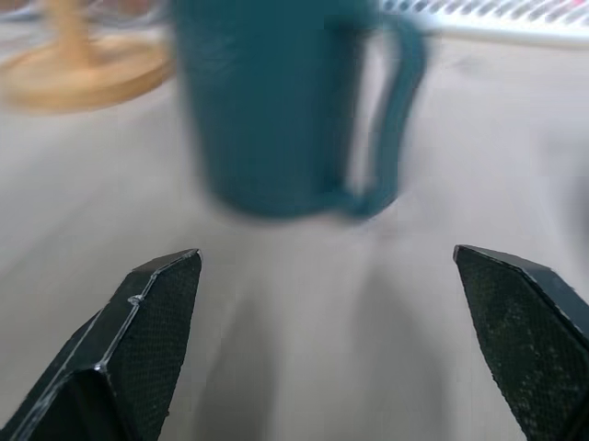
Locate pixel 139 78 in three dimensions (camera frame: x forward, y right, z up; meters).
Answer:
(0.255, -0.106, 0.100)

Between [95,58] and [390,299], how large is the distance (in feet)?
0.903

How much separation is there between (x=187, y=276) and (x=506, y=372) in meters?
0.075

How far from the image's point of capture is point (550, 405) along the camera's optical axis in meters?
0.064

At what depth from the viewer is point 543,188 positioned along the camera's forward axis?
0.171m

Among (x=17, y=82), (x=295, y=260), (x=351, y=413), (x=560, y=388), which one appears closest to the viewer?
(x=560, y=388)

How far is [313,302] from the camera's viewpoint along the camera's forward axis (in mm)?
124

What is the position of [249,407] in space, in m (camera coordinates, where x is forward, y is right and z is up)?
(0.098, -0.011, -0.051)

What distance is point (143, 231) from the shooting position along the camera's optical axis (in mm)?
150

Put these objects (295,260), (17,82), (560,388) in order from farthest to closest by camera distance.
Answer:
(17,82) → (295,260) → (560,388)

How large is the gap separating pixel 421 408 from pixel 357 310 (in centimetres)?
3.4

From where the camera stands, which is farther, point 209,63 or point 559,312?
point 209,63

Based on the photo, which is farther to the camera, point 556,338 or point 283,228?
point 283,228

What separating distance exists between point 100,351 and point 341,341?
0.244 ft

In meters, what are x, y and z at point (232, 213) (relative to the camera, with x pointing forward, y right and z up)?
(0.160, -0.025, 0.003)

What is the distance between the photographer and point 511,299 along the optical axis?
7.4cm

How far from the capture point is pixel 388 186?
15.0 cm

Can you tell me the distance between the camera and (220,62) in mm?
118

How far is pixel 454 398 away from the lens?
0.323ft

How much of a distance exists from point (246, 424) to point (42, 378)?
55 millimetres

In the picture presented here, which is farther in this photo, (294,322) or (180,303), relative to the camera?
(294,322)

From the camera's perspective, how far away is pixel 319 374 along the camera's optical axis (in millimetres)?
106

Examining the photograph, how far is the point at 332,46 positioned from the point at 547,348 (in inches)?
3.90
